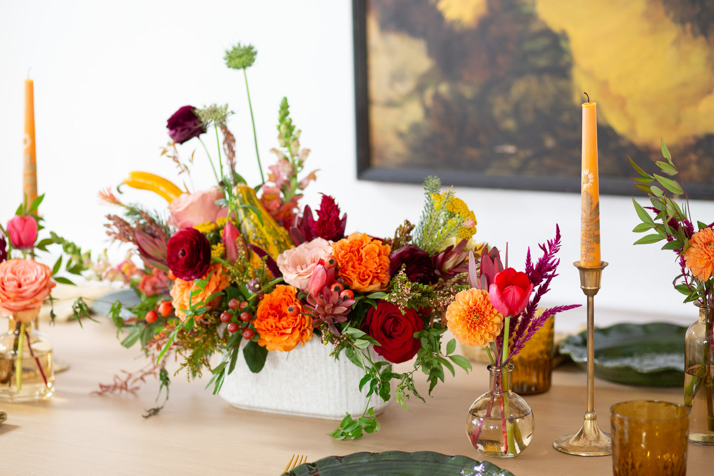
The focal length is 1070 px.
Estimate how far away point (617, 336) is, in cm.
179.8
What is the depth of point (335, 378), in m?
1.506
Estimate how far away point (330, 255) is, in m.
1.449
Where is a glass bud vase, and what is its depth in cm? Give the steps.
Pixel: (500, 418)
Edge pixels: (500, 367), (500, 457)
Size in pixels = 457 - 367 = 90 px
True size ~ 11.7 cm
Depth = focal length * true size / size in pixels = 1070 * 11.7 / 90 = 139.1 cm
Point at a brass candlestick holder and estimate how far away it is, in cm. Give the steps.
Pixel: (590, 427)
Edge pixels: (585, 455), (591, 267)
Size in pixels = sqrt((591 - 585)**2 + (455 - 267)**2) = 188 px
True size ~ 24.7 cm
Depth = focal length * true size / size in pixels = 1070 * 24.7 / 188 = 140.6 cm
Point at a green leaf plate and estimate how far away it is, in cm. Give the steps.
Pixel: (632, 352)
Edge pixels: (558, 348), (682, 357)
Size in pixels = sqrt((682 - 558)**2 + (357 - 348)**2) = 124 px
True size ~ 20.0 cm
Depth = focal length * true size / size in pixels = 1070 * 20.0 / 124 = 172.6 cm
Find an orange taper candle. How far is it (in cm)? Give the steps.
Pixel: (589, 192)
Edge pixels: (589, 98), (590, 266)
Size in pixels = sqrt((590 - 589)**2 + (266 - 98)**2) = 168 px
True size ~ 21.3 cm
Depth = focal length * true size / size in pixels = 1070 * 21.3 / 168 = 135.7 cm
